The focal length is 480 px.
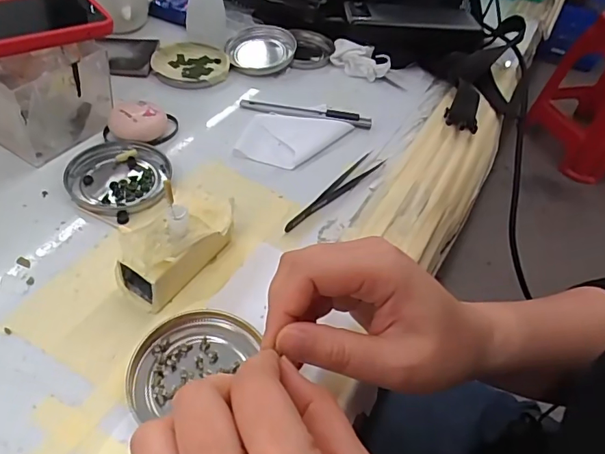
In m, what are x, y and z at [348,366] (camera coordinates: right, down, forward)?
(0.020, 0.062, 0.222)

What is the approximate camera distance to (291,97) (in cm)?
47.4

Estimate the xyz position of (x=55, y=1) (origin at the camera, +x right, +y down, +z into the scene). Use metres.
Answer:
(-0.207, -0.190, 0.382)

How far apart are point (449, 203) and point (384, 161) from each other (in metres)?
0.067

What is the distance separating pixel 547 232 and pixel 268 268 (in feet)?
5.646

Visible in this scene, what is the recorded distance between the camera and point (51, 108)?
0.362 m

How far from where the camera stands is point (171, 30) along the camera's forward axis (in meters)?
0.562

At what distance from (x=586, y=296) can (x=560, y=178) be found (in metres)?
1.555

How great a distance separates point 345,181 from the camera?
399 millimetres

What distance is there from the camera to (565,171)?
174.2 cm

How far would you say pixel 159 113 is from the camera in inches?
15.89

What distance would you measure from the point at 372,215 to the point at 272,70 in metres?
0.218

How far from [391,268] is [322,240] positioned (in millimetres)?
133

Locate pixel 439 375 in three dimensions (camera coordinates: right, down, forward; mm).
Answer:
(63, 69, 234)

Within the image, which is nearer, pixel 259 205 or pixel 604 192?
pixel 259 205

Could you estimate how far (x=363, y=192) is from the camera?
1.312 ft

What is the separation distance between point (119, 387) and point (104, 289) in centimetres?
6.7

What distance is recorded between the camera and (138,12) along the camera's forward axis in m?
0.515

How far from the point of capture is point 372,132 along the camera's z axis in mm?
462

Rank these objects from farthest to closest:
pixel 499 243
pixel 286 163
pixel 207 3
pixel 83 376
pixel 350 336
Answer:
pixel 499 243, pixel 207 3, pixel 286 163, pixel 83 376, pixel 350 336

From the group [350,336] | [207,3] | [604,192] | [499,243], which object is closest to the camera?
[350,336]

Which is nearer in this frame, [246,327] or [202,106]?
[246,327]

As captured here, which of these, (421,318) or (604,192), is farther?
(604,192)
